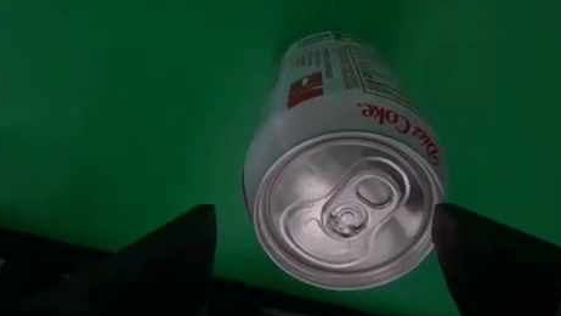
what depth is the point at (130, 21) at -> It's about 22.4 centimetres away.
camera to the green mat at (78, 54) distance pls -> About 23.4 centimetres.
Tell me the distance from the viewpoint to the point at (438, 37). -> 21.7 centimetres.
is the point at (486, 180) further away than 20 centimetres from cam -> yep
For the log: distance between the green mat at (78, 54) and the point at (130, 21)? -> Straight line: 4.0 centimetres.
